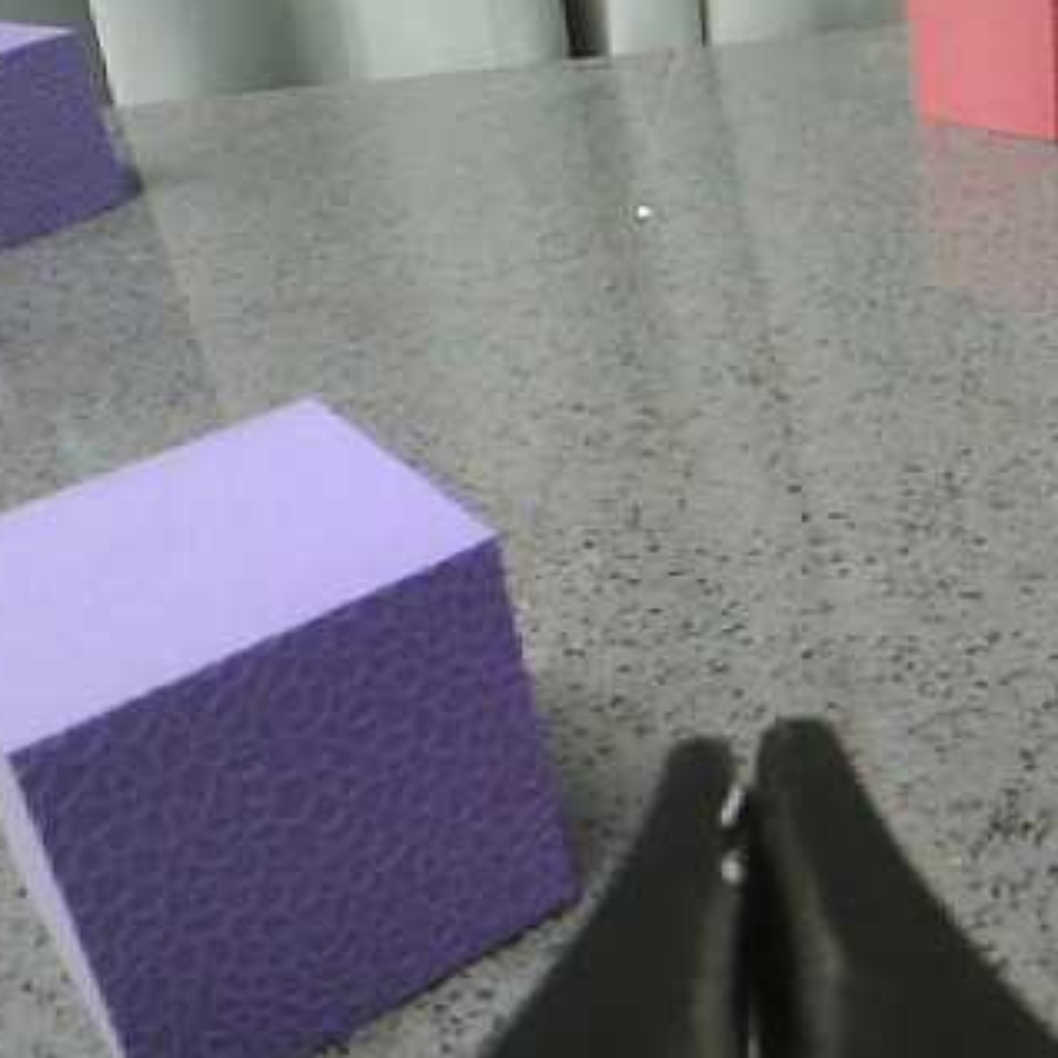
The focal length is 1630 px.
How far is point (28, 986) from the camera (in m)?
0.231
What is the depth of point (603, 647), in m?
0.290
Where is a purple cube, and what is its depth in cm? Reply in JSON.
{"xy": [237, 730], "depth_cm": 19.3}
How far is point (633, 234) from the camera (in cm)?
48.2
